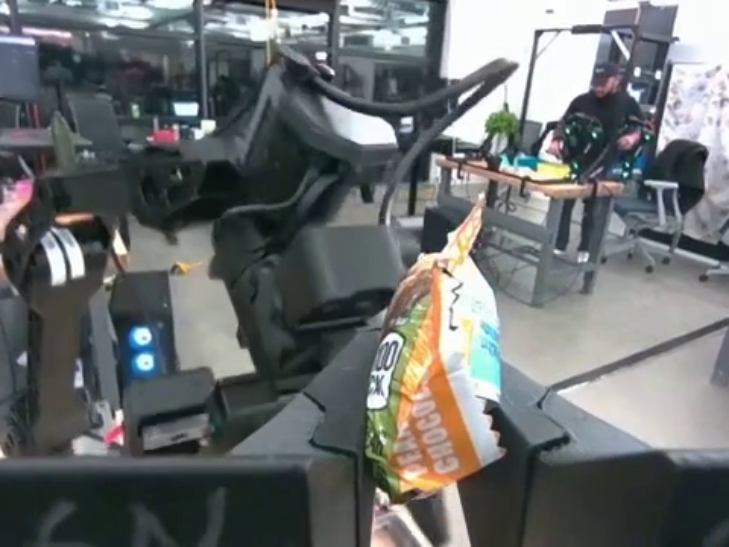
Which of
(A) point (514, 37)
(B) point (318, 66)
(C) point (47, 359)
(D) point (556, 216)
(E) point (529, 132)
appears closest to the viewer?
(B) point (318, 66)

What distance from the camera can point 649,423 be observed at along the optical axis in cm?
226.2

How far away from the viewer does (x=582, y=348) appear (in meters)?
2.908

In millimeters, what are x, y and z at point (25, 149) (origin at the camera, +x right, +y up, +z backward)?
(-1394, 509, -2029)

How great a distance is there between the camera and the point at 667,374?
2.669 m

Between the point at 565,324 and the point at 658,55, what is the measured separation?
2.754 meters

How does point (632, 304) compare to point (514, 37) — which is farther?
point (514, 37)

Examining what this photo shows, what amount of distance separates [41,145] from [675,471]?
2.502 metres

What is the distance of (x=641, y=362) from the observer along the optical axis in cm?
277.9

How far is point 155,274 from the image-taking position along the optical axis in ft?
7.396

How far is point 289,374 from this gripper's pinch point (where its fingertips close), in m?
0.139

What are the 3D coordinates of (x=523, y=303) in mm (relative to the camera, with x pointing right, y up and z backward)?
(1127, -208, -3495)

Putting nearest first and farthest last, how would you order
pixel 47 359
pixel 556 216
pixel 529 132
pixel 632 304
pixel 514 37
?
pixel 47 359 < pixel 556 216 < pixel 632 304 < pixel 529 132 < pixel 514 37

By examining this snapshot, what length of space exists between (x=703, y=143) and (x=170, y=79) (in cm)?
496.3

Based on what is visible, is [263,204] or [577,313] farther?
[577,313]

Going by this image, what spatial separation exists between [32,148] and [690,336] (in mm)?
3731

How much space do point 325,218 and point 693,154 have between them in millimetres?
4906

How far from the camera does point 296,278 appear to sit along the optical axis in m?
0.233

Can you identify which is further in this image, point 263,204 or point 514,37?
point 514,37

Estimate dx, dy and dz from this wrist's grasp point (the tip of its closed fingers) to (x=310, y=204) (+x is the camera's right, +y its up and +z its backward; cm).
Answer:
(-3.9, 5.3, -14.4)

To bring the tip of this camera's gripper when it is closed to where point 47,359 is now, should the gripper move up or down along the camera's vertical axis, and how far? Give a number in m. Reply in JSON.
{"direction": "down", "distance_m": 0.075}

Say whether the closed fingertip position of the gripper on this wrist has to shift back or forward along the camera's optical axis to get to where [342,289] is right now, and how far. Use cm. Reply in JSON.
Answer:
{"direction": "forward", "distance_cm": 12.0}

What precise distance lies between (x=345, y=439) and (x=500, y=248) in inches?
151.08

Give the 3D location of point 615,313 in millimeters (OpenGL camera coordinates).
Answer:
(1748, -278, -3399)

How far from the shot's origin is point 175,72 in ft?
15.589

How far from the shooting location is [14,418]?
1.942ft

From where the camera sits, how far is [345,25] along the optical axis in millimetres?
4893
